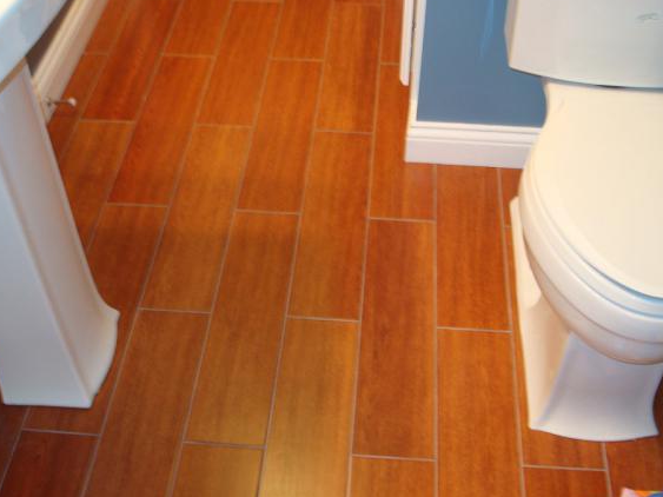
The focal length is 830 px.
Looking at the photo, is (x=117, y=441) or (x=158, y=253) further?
(x=158, y=253)

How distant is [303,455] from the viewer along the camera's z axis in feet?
4.92

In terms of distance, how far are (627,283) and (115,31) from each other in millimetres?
1764

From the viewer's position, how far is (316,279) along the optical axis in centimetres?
177

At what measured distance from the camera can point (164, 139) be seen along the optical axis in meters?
2.10

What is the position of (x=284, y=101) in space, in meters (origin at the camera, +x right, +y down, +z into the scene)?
(-0.12, -0.38, 2.19)

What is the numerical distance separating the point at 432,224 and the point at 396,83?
0.53 m

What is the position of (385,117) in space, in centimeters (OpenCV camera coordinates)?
(14, -34, 214)

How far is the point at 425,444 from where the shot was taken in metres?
1.51

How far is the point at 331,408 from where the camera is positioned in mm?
1564

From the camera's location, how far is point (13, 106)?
1199mm

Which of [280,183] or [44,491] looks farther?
[280,183]

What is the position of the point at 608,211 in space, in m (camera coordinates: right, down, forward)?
(0.43, -0.06, 1.28)

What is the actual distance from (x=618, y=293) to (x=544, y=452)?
1.38 ft

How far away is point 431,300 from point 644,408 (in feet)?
1.51

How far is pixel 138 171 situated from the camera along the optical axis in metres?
2.02

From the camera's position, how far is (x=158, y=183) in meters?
1.99

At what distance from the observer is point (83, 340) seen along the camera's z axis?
61.3 inches

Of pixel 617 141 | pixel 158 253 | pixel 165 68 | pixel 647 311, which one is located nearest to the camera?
pixel 647 311

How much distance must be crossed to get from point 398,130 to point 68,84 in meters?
0.91

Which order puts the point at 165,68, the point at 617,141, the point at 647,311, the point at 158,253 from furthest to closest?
the point at 165,68 → the point at 158,253 → the point at 617,141 → the point at 647,311

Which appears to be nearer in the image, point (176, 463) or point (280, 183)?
point (176, 463)

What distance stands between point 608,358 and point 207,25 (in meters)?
1.57
